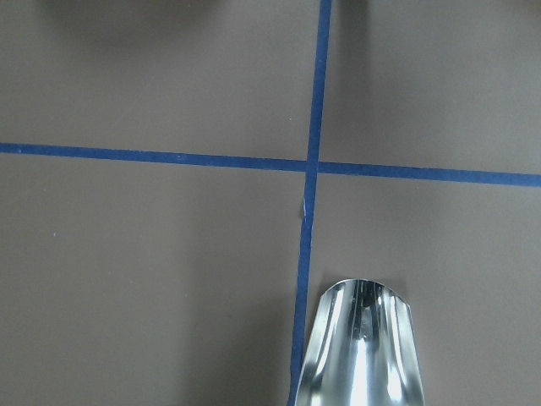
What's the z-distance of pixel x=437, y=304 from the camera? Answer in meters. Somewhere near 0.329 m.
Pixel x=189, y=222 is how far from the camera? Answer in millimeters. It's about 362 mm away.
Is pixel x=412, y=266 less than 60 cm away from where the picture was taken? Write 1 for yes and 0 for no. 1
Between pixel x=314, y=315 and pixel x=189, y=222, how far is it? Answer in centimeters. ~14.0 cm
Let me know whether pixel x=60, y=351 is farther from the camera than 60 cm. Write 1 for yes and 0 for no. 0
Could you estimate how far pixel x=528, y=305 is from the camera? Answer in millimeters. Somewhere near 319 mm.
